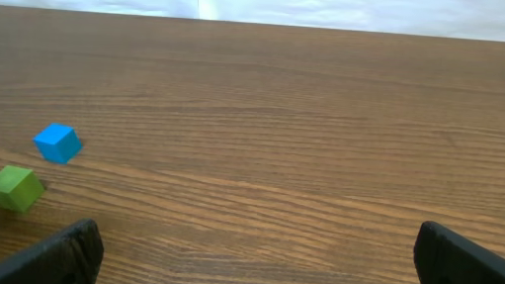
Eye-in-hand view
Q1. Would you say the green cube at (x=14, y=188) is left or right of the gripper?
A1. left

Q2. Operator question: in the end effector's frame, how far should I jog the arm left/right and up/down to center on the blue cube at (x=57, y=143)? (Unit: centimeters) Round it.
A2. left 19 cm, then down 7 cm

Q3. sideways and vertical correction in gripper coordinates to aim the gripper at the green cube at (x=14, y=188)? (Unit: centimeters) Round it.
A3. left 20 cm, then down 9 cm

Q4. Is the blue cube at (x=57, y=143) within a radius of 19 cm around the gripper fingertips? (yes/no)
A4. no

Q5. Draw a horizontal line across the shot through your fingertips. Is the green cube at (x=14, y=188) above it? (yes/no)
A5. yes

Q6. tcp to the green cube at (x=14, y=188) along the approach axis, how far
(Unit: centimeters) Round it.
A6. approximately 13 cm

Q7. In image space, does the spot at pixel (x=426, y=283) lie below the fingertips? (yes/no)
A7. yes

